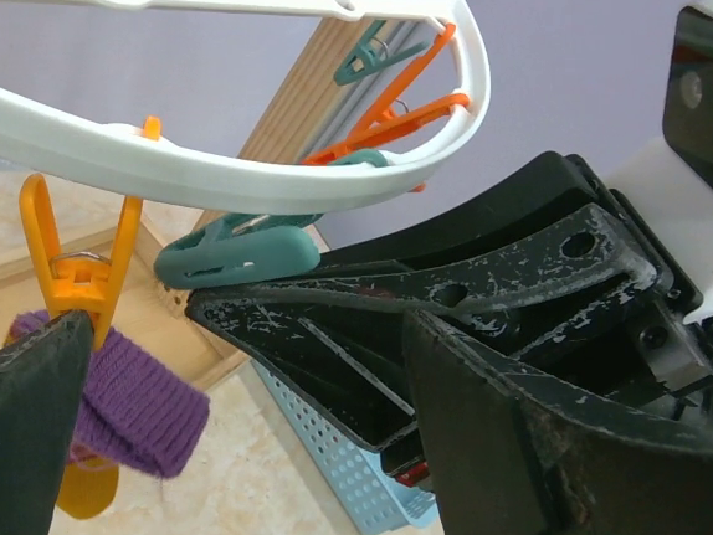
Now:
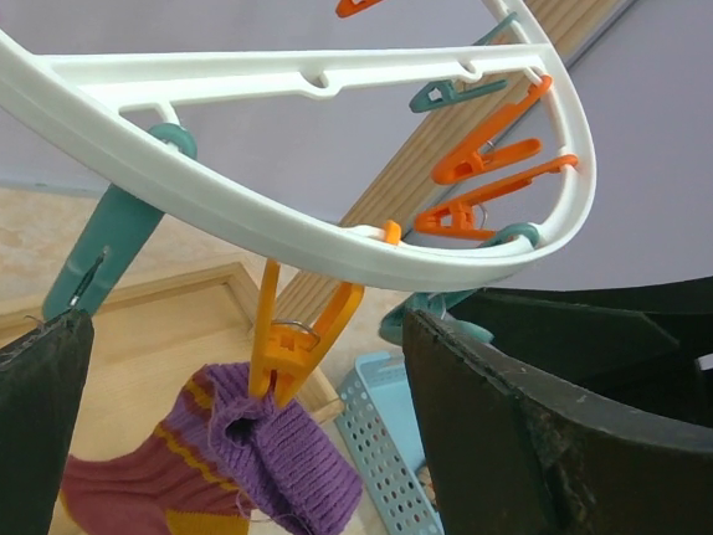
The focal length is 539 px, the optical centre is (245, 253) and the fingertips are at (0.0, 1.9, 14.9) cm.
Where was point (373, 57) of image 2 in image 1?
out of view
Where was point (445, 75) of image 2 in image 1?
[311, 8]
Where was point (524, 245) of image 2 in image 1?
[364, 166]
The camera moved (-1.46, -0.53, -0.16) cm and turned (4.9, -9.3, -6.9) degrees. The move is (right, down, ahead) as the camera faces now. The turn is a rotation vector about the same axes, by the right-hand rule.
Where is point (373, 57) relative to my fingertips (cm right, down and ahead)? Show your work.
Match in image 1: out of view, so can't triangulate
Estimated depth ≈ 18.4 cm
Right of the camera = (x - centre x) · depth / focal length = (373 - 245) · 18.4 / 539 = 4.4 cm
Down from the camera = (y - centre y) · depth / focal length = (57 - 253) · 18.4 / 539 = -6.7 cm
From the fingertips = (right, down, depth) - fingertips = (4.4, -6.7, 18.4) - (0.0, 1.9, 14.9) = (4.4, -8.6, 3.5) cm
Between the fingers? no
